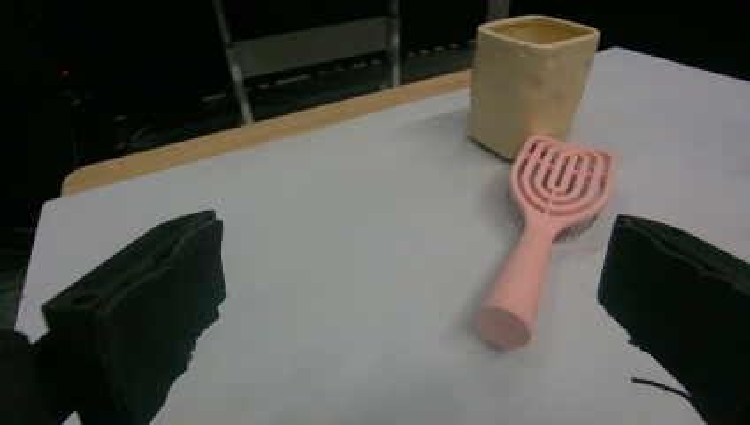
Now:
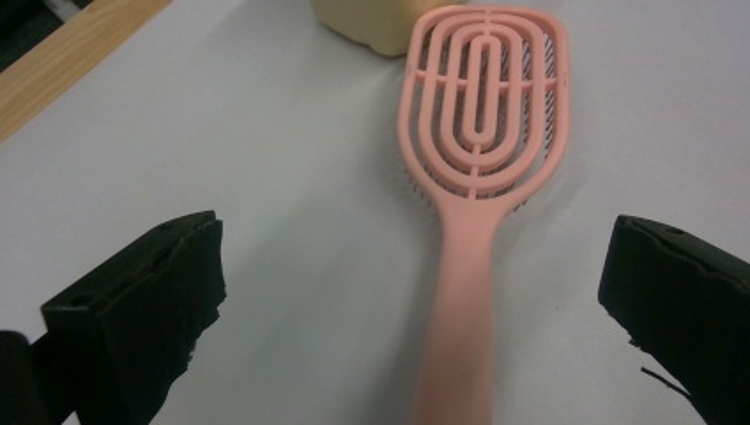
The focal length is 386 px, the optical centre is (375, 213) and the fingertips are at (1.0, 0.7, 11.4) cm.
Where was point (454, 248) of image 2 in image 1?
[530, 231]
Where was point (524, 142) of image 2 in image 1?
[582, 196]
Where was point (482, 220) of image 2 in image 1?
[550, 224]
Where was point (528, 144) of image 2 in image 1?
[584, 196]
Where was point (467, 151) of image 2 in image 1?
[548, 192]
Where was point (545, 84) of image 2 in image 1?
[600, 175]
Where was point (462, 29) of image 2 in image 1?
[555, 147]
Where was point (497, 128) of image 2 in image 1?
[568, 187]
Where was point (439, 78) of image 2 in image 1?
[538, 160]
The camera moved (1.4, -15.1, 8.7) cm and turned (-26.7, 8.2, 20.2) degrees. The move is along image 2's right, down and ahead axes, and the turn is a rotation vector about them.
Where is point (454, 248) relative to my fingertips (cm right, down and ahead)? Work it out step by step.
Match in image 1: (530, 231)
Lens distortion: small
With the camera's turn undone = (530, 231) rotated by (26.7, -8.2, -20.2) degrees = (447, -4)
Parallax in y = -4 - 248 = -252 px
Pixels from centre = -4 - 213 = -217 px
Depth = (focal length × move down - pixels from centre × move ahead) / parallax = (386 × (-15.1) - (-217) × 8.7) / (-252) = (-5828.6 - (-1887.9)) / (-252) = -3940.7 / (-252) = 15.6 cm
Right of the camera = (x - centre x) × depth / focal length = (454 - 375) × 15.6 / 386 = 3.2 cm
Down from the camera = (y - centre y) × depth / focal length = (248 - 213) × 15.6 / 386 = 1.4 cm
From the fingertips = (right, down, depth) - fingertips = (3.2, 1.4, 15.6) - (1.0, 0.7, 11.4) = (2.2, 0.7, 4.2) cm
Would the fingertips close on that exact spot? no
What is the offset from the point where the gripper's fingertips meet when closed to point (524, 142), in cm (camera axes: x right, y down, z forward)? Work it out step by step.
Match in image 1: (582, 196)
Lens distortion: small
With the camera's turn undone = (582, 196) rotated by (26.7, -8.2, -20.2) degrees = (492, -66)
Parallax in y = -66 - 142 = -208 px
Pixels from centre = -66 - 213 = -279 px
Depth = (focal length × move down - pixels from centre × move ahead) / parallax = (386 × (-15.1) - (-279) × 8.7) / (-208) = (-5828.6 - (-2427.3)) / (-208) = -3401.3 / (-208) = 16.4 cm
Right of the camera = (x - centre x) × depth / focal length = (524 - 375) × 16.4 / 386 = 6.3 cm
Down from the camera = (y - centre y) × depth / focal length = (142 - 213) × 16.4 / 386 = -3.0 cm
From the fingertips = (right, down, depth) - fingertips = (6.3, -3.0, 16.4) - (1.0, 0.7, 11.4) = (5.3, -3.7, 5.0) cm
Would the fingertips close on that exact spot? no
